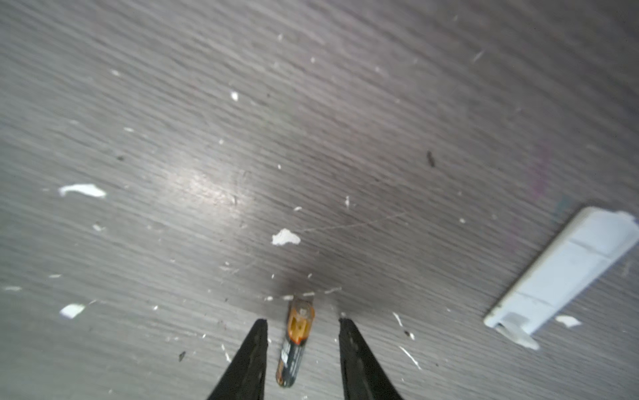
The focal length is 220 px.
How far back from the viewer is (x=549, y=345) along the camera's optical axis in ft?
0.360

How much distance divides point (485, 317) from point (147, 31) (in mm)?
165

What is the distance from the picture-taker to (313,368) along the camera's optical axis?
4.59 inches

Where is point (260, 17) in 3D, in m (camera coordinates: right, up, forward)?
(-0.013, 0.049, 0.063)

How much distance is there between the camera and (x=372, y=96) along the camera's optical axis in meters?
0.070

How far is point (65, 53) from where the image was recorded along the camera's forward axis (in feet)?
0.216

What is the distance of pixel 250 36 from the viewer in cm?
6.4

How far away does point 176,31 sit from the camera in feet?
0.210

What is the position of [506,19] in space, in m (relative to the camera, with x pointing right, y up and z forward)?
(0.057, 0.048, 0.063)

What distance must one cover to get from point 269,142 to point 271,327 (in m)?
0.080

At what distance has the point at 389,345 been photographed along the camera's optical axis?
11.0cm

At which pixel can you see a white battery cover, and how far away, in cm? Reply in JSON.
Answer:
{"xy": [560, 273], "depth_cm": 9.1}

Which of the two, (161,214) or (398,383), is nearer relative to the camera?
(161,214)

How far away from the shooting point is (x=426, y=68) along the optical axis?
6.7cm

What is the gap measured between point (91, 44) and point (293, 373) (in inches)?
5.38

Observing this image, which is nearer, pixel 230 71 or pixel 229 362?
pixel 230 71
